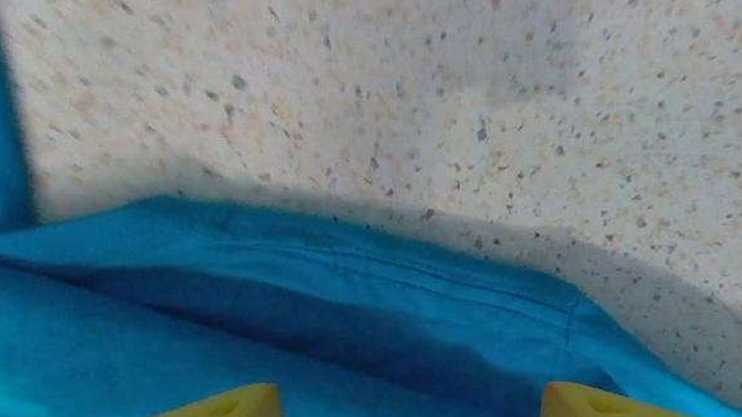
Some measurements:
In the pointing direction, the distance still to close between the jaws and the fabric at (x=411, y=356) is 60 millimeters.
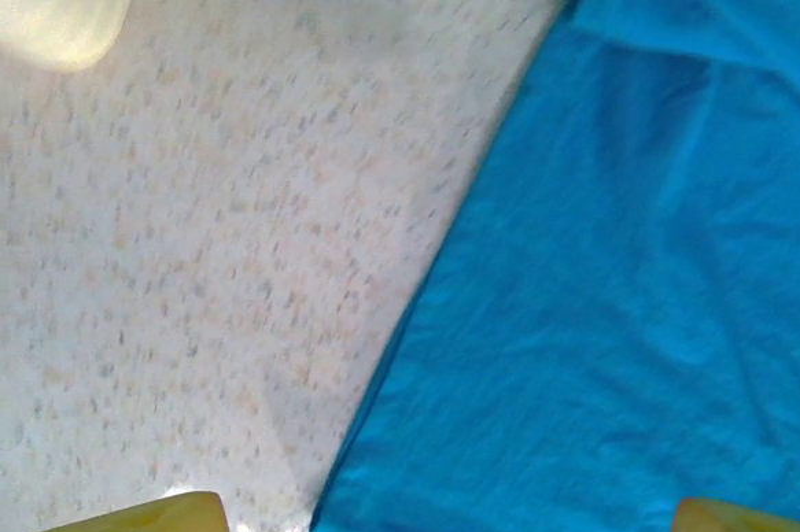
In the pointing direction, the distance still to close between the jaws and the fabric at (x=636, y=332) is 155 millimeters.
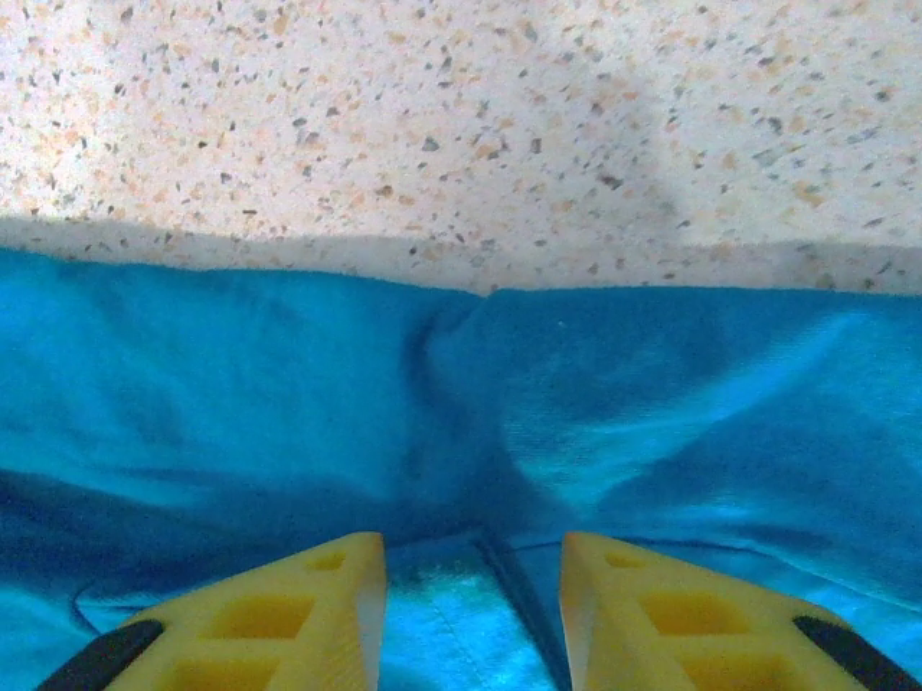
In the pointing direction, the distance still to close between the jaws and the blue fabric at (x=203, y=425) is 35 millimeters.
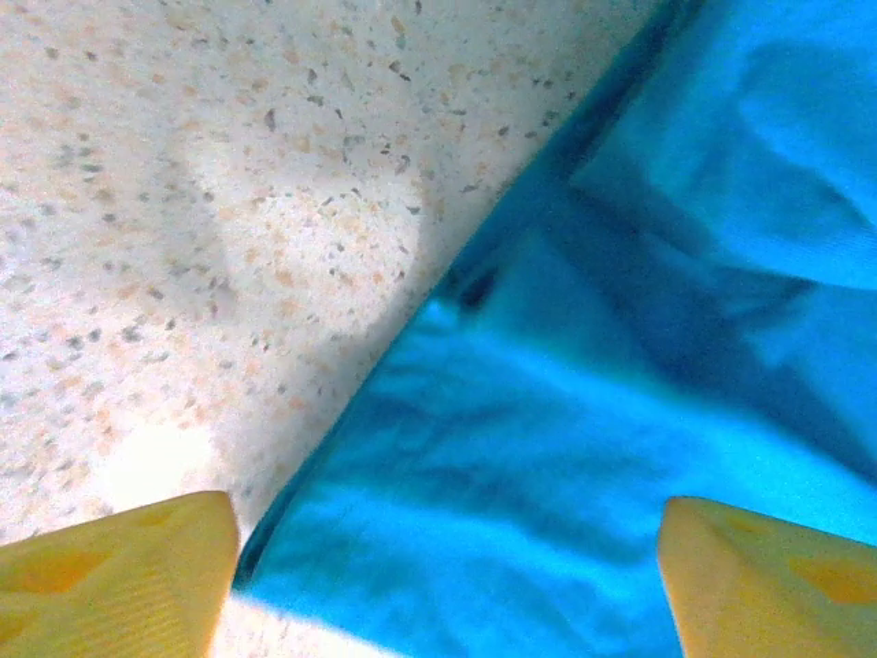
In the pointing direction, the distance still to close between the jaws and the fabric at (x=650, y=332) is 48 millimeters.
